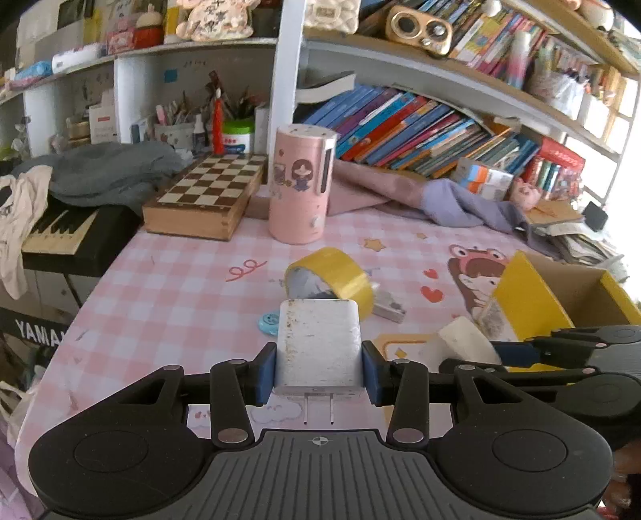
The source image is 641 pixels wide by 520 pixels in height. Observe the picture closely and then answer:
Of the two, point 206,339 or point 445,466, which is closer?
point 445,466

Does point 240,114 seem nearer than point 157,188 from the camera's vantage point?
No

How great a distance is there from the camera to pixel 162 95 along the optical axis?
2.269ft

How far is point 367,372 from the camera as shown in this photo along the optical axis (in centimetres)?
11.9

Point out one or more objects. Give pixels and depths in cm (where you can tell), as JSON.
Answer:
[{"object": "white plug charger", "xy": [319, 346], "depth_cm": 13.9}, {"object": "keyboard", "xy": [60, 236]}]

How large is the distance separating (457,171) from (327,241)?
1.325 ft

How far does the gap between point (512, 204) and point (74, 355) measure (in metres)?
0.874

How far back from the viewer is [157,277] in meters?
0.353

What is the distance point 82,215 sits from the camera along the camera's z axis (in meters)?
0.402

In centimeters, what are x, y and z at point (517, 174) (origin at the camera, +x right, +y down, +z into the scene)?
(53.4, -27.9, 65.6)

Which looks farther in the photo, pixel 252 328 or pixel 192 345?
pixel 252 328

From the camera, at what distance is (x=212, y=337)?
0.300m

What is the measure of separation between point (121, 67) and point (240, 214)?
521mm

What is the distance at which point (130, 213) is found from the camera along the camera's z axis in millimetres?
428

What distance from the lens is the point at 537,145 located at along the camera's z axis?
0.601 metres

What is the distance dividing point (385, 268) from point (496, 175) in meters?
0.440

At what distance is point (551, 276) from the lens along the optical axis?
12.58 inches

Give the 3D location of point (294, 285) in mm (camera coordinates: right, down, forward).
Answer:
(-30, 10, 320)
